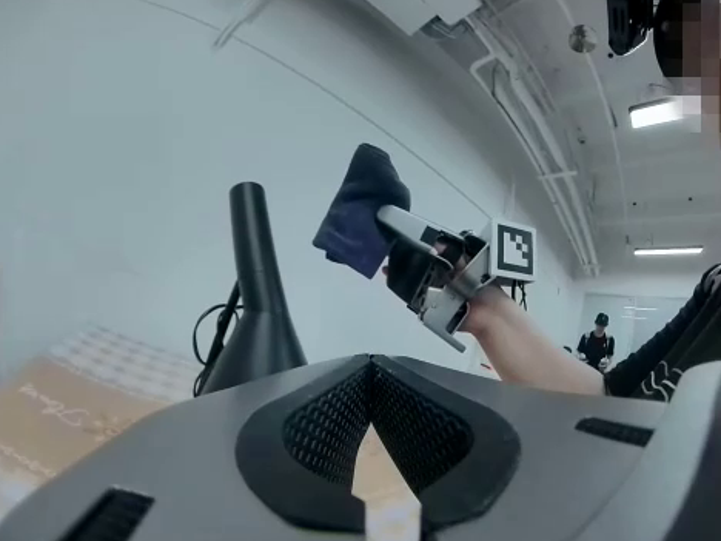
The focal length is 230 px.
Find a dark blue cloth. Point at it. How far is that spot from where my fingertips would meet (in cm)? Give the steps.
Where the fingertips would meet: pixel (384, 345), depth ≈ 11.0 cm
Dark blue cloth: pixel (350, 236), depth ≈ 27.4 cm
Forward = object depth - fingertip depth = 27.4 - 11.0 = 16.4 cm
Right of the fingertips ≈ -2.9 cm
Down from the fingertips ≈ -5.6 cm
Straight-line distance = √(forward² + right² + down²) = √(16.4² + (-2.9)² + (-5.6)²) = 17.6 cm
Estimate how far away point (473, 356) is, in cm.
180.2
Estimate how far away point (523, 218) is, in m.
2.437
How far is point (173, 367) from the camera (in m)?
0.572
